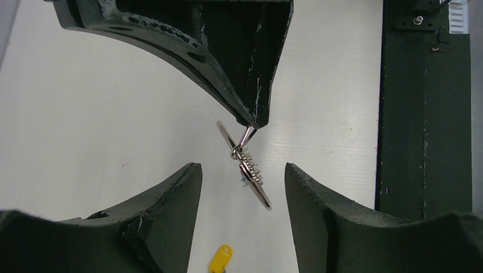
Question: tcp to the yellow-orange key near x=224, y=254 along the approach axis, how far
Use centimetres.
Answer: Approximately 2.3 centimetres

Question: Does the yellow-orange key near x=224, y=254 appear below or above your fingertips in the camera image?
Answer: Below

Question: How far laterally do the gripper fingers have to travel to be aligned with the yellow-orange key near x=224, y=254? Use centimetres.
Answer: 3.1 centimetres left

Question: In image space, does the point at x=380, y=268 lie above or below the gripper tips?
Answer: Below

